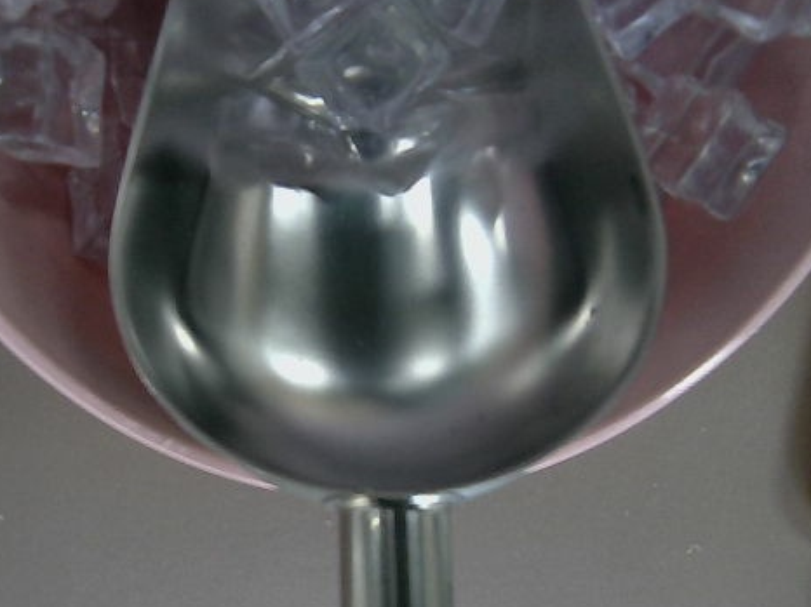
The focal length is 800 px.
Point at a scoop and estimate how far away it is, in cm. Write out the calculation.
Location: (388, 343)
Opposite edges: (154, 394), (613, 394)
Span in pixels = 613 - 154 = 459 px
Real span ≈ 9.3 cm
Distance from the camera = focal length · real span / span in pixels = 800 · 9.3 / 459 = 16.2 cm
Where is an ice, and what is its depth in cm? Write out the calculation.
Location: (33, 80)
Opposite edges: (30, 161), (33, 27)
Span in pixels = √((33 - 30)² + (161 - 27)²) = 134 px
Real span ≈ 2.7 cm
Distance from the camera = focal length · real span / span in pixels = 800 · 2.7 / 134 = 16.1 cm
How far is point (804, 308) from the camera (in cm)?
28.2
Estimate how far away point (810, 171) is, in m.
0.174
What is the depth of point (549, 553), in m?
0.293
